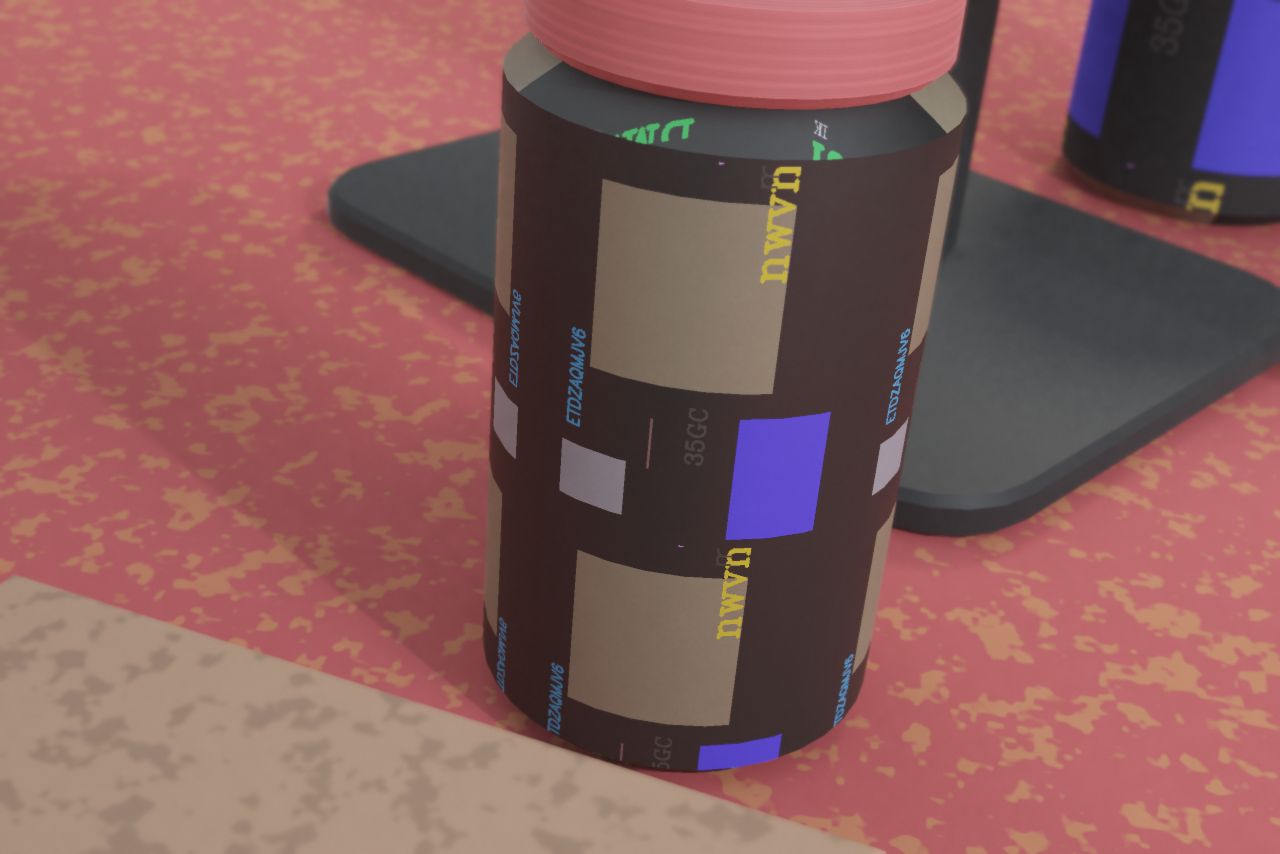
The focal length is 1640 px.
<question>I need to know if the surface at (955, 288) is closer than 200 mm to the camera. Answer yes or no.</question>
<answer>No</answer>
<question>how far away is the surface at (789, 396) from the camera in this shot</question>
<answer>Roughly 223 mm</answer>
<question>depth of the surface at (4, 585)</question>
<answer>Roughly 154 mm</answer>
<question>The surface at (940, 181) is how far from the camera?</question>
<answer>Roughly 223 mm</answer>
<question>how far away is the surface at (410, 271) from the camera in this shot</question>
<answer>Roughly 415 mm</answer>
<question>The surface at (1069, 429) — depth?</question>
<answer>Roughly 351 mm</answer>
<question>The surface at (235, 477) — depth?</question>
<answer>Roughly 328 mm</answer>
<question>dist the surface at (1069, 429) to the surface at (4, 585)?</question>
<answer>Roughly 249 mm</answer>
